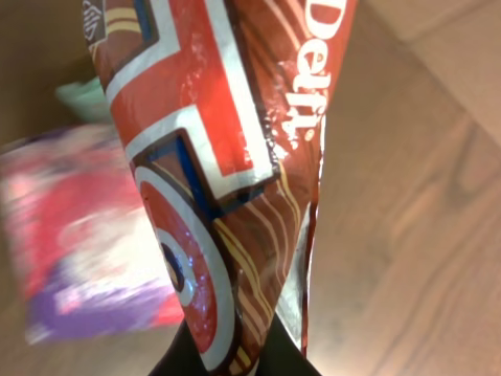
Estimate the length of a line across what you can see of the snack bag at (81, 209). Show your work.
Real size ≈ 12.3 cm
Endpoints: (66, 130), (106, 334)
Size in pixels = √((106 - 66)² + (334 - 130)²) = 208 px
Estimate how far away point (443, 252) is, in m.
0.34
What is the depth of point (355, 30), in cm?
32.5
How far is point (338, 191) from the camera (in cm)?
31.1
